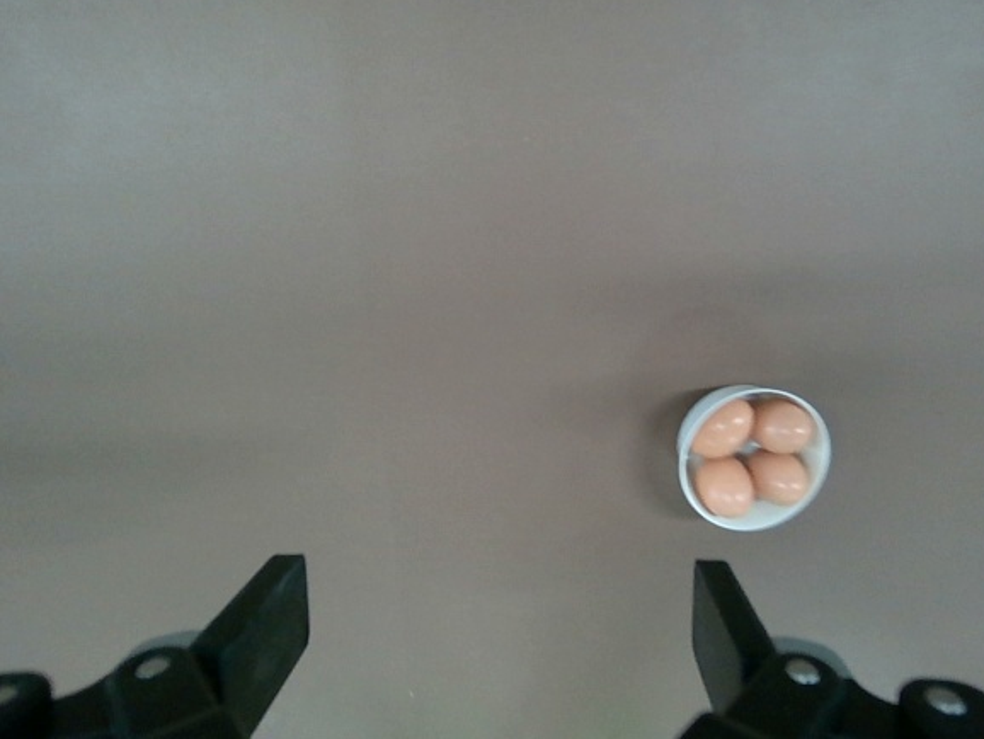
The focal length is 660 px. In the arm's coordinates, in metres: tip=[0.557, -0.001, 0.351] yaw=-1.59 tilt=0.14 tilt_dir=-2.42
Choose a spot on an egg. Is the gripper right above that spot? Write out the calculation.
Egg: pixel (724, 484)
Spot straight below the gripper: (487, 313)
Error right in the picture: about 0.177 m
Error up in the picture: about -0.132 m
Picture right, in the arm's axes = (cos(yaw), sin(yaw)) = (cos(-1.59), sin(-1.59)) = (-0.019, -1.000)
Picture up, in the arm's axes = (-sin(yaw), cos(yaw)) = (1.000, -0.019)
Move = error right * picture right + error up * picture up = 0.177 * (-0.019, -1.000) + (-0.132) * (1.000, -0.019) = (-0.135, -0.174) m
Goal = tip + move = (0.557, -0.001) + (-0.135, -0.174) = (0.422, -0.175) m
Length of the move = sqrt((-0.135)^2 + (-0.174)^2) = 0.220 m
Lined up (within 0.02 m)? 0.220 >= 0.02, so no
